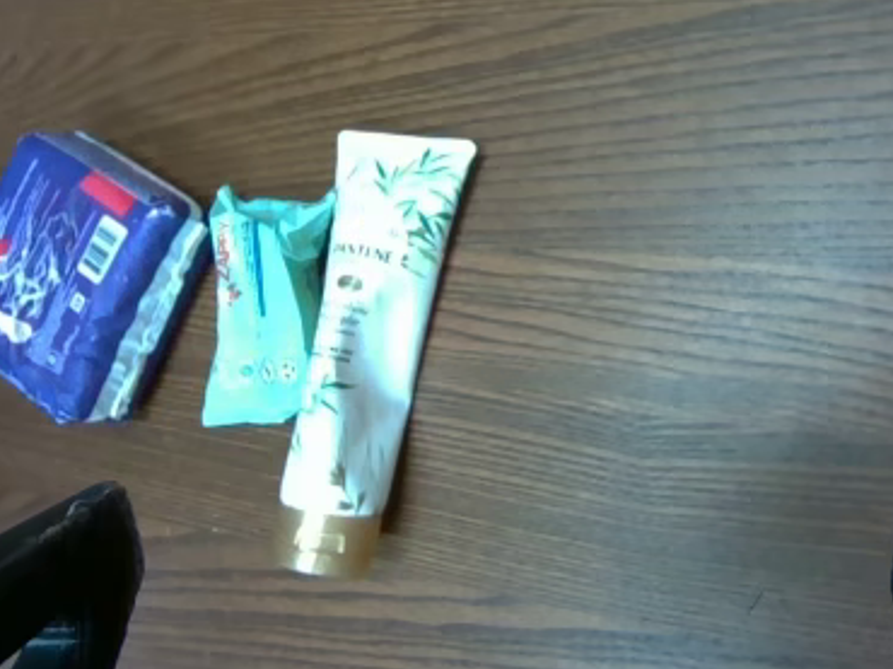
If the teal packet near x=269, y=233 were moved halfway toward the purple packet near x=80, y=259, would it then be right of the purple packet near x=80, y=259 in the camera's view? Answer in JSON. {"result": "yes"}
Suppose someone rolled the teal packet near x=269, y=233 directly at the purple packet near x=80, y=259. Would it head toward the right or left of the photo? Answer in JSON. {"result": "left"}
